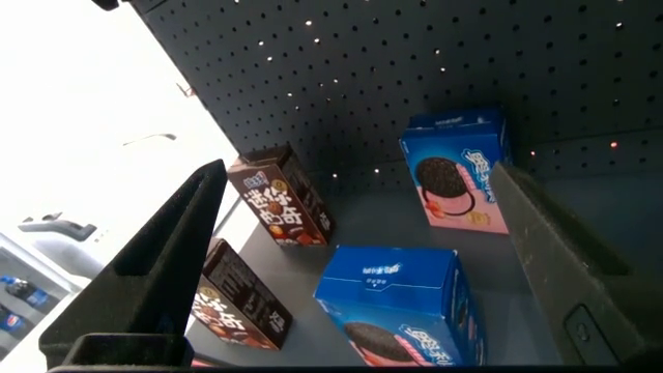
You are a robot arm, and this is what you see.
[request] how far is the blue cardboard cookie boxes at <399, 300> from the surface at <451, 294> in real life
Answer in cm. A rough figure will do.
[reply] 3 cm
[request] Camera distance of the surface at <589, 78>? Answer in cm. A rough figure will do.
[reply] 33 cm
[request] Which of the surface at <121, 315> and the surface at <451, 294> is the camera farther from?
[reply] The surface at <451, 294>
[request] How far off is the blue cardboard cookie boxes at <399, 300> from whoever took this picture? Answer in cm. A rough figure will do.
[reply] 22 cm
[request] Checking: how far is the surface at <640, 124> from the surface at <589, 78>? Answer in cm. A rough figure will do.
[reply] 7 cm
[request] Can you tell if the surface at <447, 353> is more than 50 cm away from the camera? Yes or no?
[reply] No
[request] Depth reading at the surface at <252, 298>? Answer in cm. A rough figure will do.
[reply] 36 cm
